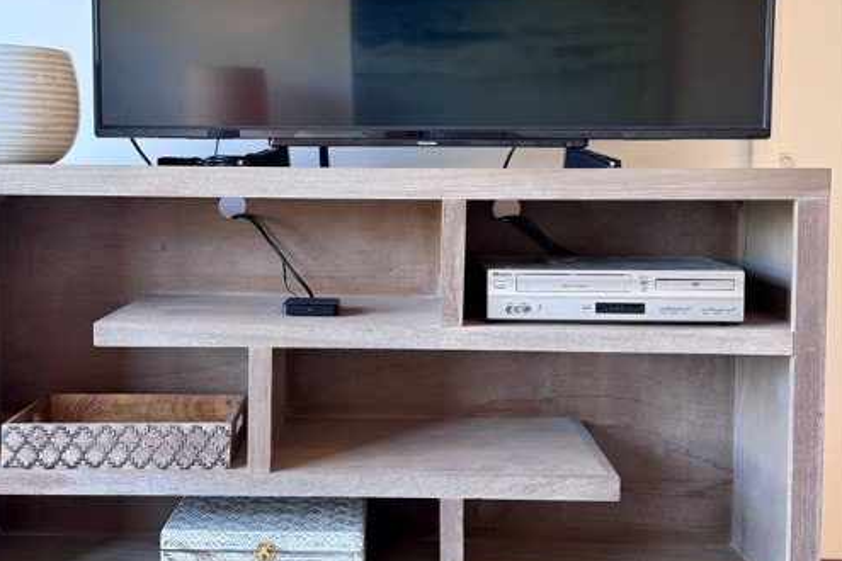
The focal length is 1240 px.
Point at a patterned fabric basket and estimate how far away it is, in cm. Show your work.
Location: (125, 432)
Opposite edges: (2, 436), (242, 427)
Apparent size = sqrt((242 - 2)^2 + (436 - 427)^2) = 240 px
True size ≈ 38.2 cm
Depth = focal length * true size / apparent size = 1240 * 38.2 / 240 = 197.4 cm
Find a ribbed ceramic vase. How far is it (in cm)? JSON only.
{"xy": [9, 104], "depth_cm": 195.8}
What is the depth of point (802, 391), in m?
1.903
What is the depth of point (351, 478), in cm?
193.3
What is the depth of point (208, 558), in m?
1.993
